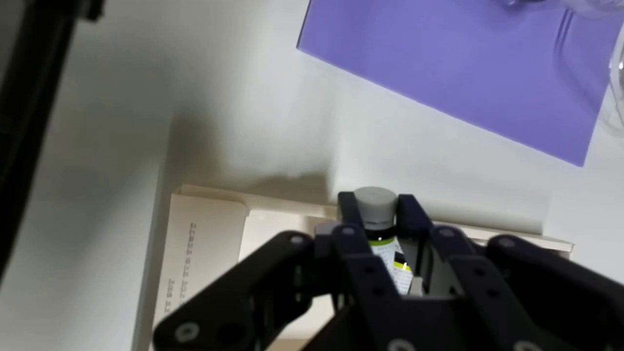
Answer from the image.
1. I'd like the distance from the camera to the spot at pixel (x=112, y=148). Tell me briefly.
0.181 m or so.
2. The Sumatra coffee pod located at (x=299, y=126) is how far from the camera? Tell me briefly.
I can't tell, because I don't see any Sumatra coffee pod.
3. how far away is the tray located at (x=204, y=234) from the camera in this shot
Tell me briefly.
About 0.196 m from the camera.
